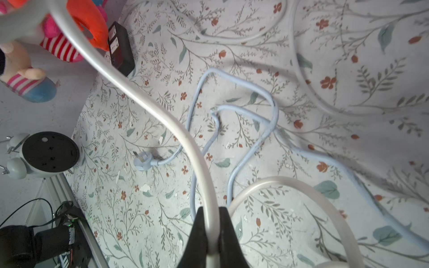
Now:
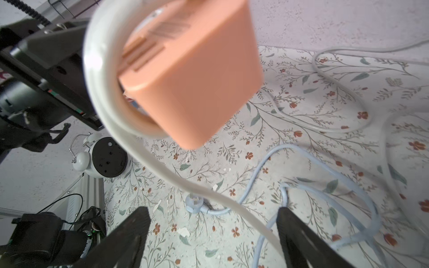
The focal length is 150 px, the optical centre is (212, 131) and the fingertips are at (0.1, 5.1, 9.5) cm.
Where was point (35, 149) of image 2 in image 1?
out of view
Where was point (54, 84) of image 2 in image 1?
out of view
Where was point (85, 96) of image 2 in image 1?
out of view
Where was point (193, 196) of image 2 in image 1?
[139, 156]
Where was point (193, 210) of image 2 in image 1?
[143, 167]
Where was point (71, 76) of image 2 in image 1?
out of view
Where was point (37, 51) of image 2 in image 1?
out of view
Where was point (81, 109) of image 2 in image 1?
out of view
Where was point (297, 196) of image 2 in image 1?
[227, 117]
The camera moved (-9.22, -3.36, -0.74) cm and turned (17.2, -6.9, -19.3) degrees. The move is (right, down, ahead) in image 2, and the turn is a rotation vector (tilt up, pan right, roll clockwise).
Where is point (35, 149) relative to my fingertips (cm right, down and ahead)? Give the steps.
In image 1: out of view, so can't triangulate
Estimated depth ≈ 19.1 cm
Right of the camera ≈ -22.7 cm
Down from the camera ≈ 2.2 cm
Offset = (right, down, depth) − fingertips = (-22.7, 2.2, 19.1) − (0.1, 5.1, 9.5) = (-22.8, -2.9, 9.6) cm
Between the fingers? no
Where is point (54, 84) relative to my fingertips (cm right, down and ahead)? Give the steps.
In image 1: out of view, so can't triangulate
Estimated depth ≈ 13.1 cm
Right of the camera ≈ -13.9 cm
Down from the camera ≈ -3.8 cm
Offset = (right, down, depth) − fingertips = (-13.9, -3.8, 13.1) − (0.1, 5.1, 9.5) = (-14.0, -8.9, 3.6) cm
Between the fingers? no
